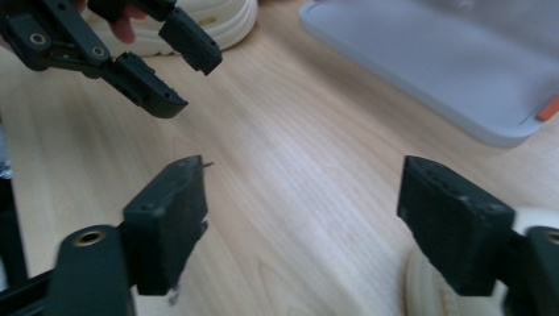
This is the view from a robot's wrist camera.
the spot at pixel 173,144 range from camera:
24 cm
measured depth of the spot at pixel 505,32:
26 cm
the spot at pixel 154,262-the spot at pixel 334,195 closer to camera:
the spot at pixel 154,262
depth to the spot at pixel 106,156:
24 cm
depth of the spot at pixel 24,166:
24 cm
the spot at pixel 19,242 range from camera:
21 cm
